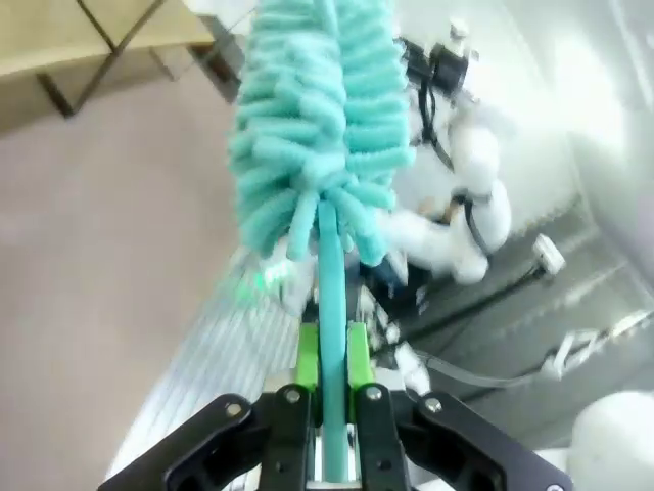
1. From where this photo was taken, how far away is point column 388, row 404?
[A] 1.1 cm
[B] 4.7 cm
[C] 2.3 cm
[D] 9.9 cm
[D] 9.9 cm
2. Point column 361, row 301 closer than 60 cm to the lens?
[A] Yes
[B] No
[B] No
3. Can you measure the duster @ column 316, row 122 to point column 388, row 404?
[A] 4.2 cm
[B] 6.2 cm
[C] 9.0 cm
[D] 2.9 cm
[C] 9.0 cm
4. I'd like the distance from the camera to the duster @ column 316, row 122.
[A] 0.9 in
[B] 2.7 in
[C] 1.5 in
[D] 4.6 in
[D] 4.6 in
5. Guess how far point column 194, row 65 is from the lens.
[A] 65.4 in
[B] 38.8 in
[B] 38.8 in
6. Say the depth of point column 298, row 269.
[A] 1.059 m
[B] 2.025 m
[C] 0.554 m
[A] 1.059 m
